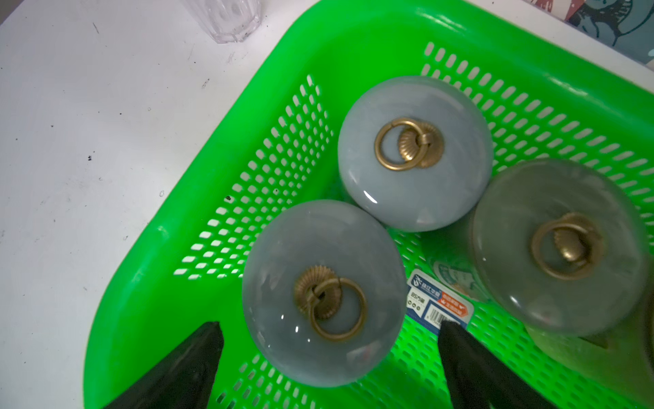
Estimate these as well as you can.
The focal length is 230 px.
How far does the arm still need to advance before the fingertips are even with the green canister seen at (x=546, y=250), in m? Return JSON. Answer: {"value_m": 0.020}
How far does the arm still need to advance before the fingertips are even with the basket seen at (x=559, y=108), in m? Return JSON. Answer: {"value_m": 0.071}
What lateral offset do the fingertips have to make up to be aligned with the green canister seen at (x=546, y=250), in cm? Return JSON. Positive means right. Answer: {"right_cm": 9.7}
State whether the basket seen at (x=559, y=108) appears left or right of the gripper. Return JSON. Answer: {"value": "right"}
